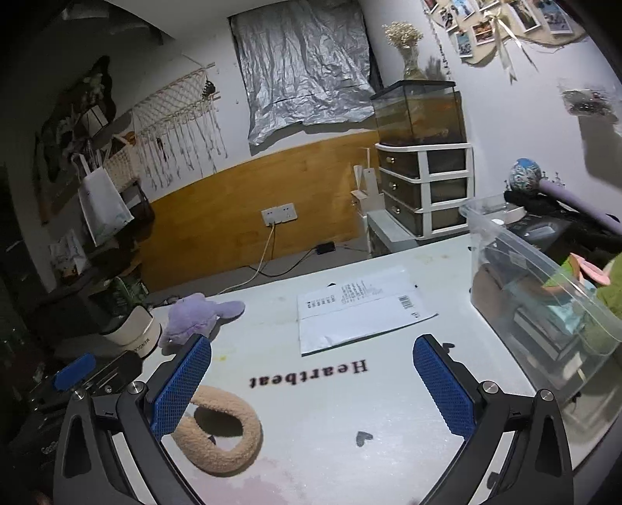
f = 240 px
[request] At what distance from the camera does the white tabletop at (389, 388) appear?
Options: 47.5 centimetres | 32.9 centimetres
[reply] 32.9 centimetres
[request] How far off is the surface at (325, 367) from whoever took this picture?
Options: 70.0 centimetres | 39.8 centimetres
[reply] 39.8 centimetres
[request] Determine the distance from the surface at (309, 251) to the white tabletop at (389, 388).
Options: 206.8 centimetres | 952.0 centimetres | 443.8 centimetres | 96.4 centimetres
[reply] 96.4 centimetres
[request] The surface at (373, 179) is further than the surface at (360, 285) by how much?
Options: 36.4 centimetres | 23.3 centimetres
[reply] 36.4 centimetres
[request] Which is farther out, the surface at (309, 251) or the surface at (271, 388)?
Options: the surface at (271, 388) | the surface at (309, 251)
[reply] the surface at (309, 251)
